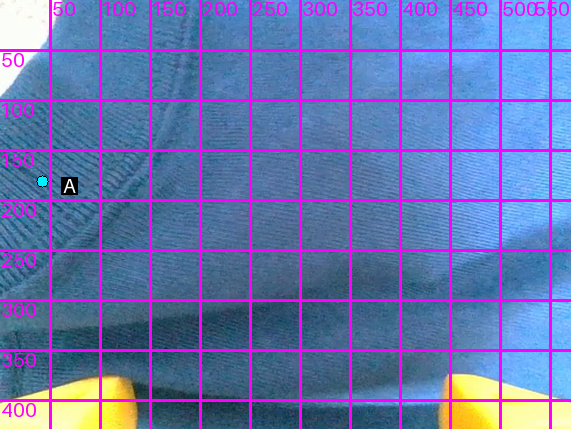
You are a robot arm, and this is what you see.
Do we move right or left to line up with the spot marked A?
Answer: Left
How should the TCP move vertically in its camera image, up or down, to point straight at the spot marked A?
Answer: Up
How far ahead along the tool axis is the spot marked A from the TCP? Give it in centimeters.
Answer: About 1.5 cm
